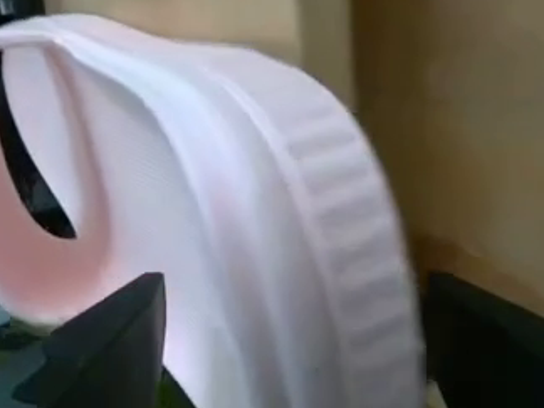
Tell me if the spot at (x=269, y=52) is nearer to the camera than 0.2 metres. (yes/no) yes
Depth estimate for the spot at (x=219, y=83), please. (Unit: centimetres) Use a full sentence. From where the picture was taken, the spot at (x=219, y=83) is about 10.2 centimetres away.
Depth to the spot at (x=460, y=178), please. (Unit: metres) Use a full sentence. In this image, the depth of the spot at (x=460, y=178) is roughly 0.141 metres.
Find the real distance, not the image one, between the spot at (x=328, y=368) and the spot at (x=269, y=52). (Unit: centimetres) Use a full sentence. The distance separating the spot at (x=328, y=368) and the spot at (x=269, y=52) is roughly 6.8 centimetres.
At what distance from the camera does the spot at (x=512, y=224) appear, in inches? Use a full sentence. The depth of the spot at (x=512, y=224) is 5.1 inches.
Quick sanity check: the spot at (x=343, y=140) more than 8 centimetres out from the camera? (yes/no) yes
